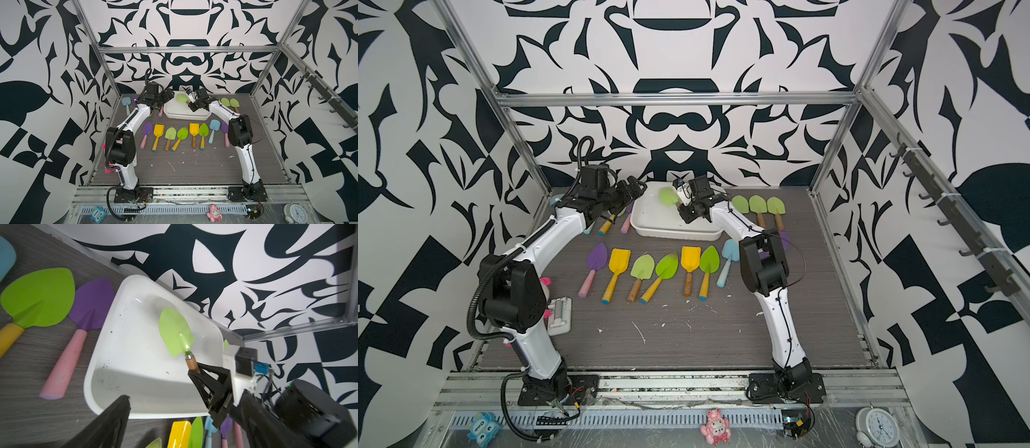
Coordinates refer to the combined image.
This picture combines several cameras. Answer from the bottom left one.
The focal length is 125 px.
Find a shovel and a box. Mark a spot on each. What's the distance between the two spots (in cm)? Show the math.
Shovel: at (175, 334), depth ≈ 24.7 cm
Box: at (101, 340), depth ≈ 19.1 cm
Difference across the image ≈ 11.1 cm
Depth difference = 24.7 − 19.1 = 5.6 cm
Total distance = √(difference across the image² + depth difference²) = √(11.1² + 5.6²) = 12.4 cm
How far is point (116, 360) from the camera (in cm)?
25.7
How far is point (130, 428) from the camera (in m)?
0.254
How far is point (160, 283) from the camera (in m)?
0.394
